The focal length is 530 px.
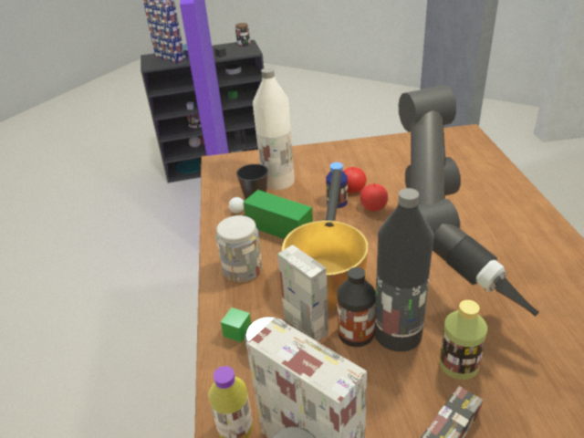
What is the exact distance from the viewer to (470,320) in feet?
2.757

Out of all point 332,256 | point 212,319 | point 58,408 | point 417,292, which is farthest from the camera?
point 58,408

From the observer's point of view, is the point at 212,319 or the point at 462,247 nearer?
the point at 462,247

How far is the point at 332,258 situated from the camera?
3.824 ft

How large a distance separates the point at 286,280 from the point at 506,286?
377mm

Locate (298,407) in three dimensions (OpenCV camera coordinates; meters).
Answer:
(0.009, 0.251, 0.708)

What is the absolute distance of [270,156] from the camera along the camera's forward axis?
4.444 ft

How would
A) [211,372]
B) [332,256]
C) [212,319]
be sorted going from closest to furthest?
[211,372]
[212,319]
[332,256]

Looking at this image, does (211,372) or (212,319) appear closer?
(211,372)

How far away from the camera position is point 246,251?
107.8 centimetres

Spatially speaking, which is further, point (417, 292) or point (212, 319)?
point (212, 319)

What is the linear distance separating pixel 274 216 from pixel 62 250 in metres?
1.817

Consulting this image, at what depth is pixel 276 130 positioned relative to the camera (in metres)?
1.313

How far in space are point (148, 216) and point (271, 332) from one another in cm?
224.2

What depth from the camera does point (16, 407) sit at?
1.914 metres

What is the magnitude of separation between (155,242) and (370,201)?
1642mm

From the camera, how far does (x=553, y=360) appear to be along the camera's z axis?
3.005 feet

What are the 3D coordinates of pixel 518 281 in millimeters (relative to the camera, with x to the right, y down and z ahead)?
(460, 127, 1077)

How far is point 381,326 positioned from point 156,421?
120.2cm

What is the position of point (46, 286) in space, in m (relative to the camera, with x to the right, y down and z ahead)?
(-1.122, 0.311, 2.433)

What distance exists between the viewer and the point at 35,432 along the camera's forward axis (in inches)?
71.95

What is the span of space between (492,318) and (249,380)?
0.468 m

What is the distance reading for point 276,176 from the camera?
1.388m
